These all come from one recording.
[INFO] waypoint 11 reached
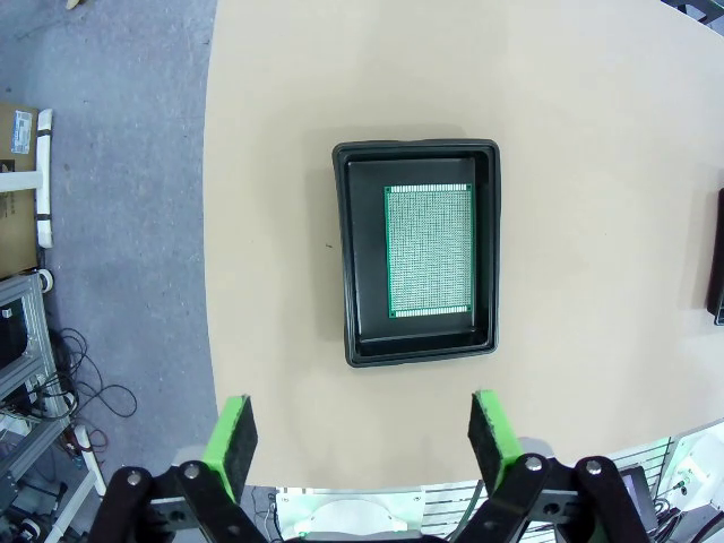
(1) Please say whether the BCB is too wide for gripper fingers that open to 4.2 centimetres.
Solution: Yes.
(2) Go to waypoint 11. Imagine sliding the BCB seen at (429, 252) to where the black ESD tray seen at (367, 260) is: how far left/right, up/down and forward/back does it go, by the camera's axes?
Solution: 5.6 centimetres to the left, 0.7 centimetres down and 0.3 centimetres back.
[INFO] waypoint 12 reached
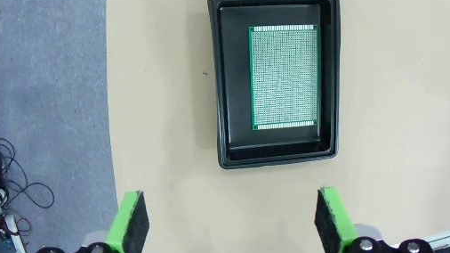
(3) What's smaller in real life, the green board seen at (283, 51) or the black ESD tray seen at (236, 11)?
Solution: The green board.
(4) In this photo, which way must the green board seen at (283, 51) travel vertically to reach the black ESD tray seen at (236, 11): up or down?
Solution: Up.
